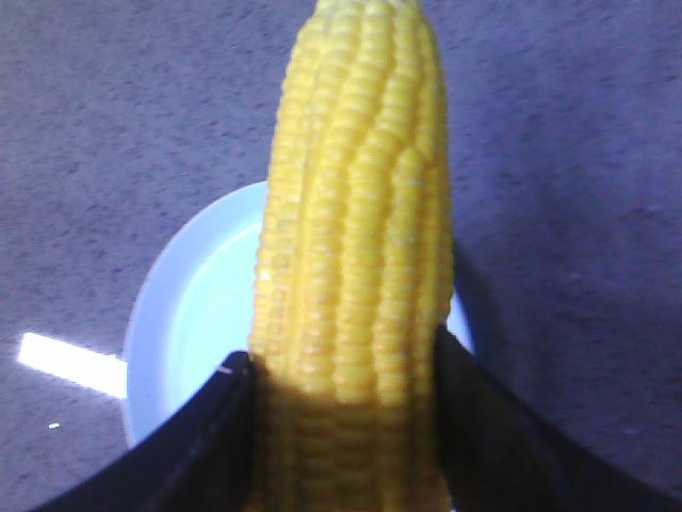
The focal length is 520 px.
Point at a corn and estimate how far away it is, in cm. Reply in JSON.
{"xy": [354, 269], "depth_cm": 10.0}
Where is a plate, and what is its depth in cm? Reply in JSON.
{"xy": [193, 312], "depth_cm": 28.8}
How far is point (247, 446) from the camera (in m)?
0.096
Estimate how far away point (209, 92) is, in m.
0.330
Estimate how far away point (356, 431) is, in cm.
9.4
